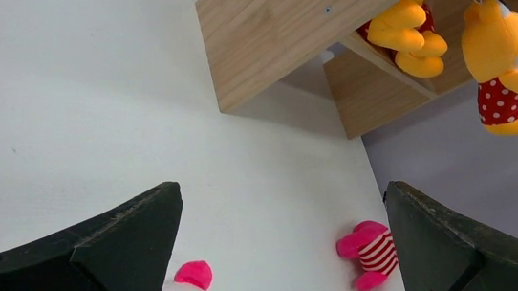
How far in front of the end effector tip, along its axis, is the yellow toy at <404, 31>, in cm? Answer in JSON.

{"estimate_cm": 33.0}

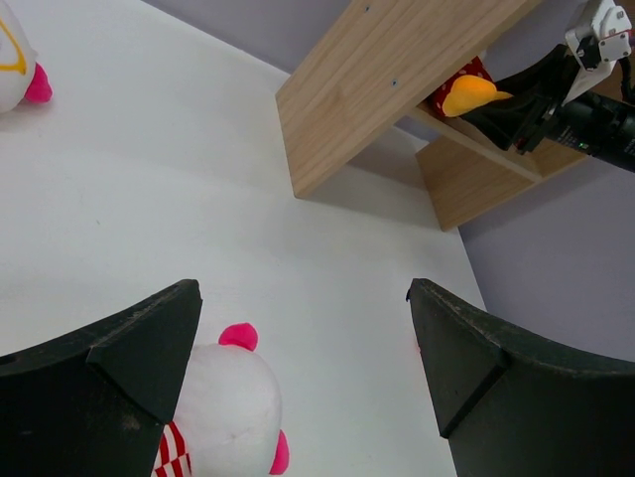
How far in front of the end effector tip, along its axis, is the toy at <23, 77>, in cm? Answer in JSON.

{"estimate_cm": 24.3}

